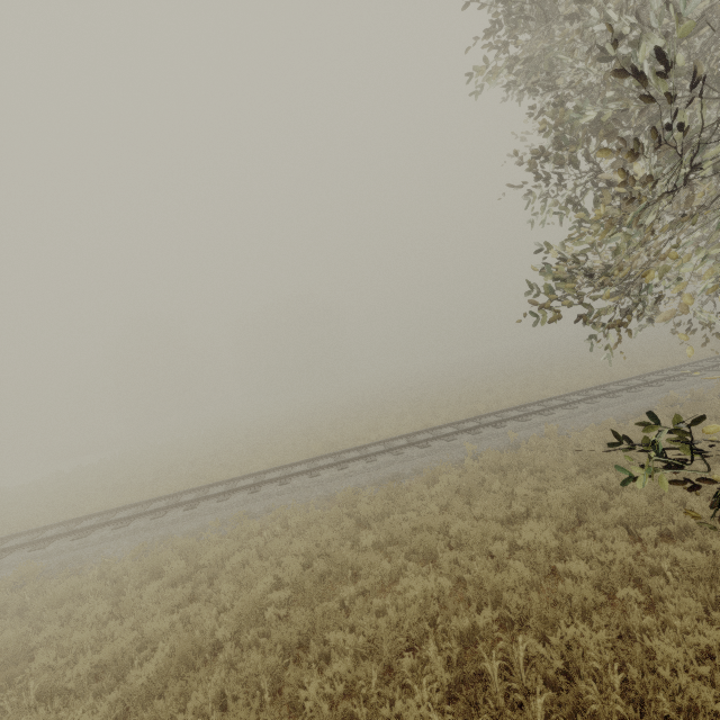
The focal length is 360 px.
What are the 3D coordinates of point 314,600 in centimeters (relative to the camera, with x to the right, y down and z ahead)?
(-82, 432, 648)

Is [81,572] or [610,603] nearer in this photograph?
[610,603]

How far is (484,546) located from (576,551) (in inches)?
64.0

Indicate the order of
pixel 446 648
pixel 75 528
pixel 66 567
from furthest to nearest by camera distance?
pixel 75 528 → pixel 66 567 → pixel 446 648

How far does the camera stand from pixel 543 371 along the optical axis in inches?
1115

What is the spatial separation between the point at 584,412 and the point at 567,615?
37.0 feet

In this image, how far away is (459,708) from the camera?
405 cm

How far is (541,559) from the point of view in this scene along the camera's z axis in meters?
6.44

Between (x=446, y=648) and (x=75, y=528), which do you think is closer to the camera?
(x=446, y=648)

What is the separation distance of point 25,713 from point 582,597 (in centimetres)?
858

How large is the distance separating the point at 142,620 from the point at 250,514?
412cm

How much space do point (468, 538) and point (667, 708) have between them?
3.84 metres

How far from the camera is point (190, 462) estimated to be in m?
21.4

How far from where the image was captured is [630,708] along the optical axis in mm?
3826

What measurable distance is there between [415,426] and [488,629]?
13.5 meters

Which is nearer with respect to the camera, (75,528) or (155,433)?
(75,528)

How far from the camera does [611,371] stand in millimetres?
23719

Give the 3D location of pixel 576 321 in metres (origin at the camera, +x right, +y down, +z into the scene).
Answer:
(2.88, -0.52, 4.79)

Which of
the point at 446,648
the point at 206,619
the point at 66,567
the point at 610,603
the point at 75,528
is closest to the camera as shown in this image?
the point at 446,648
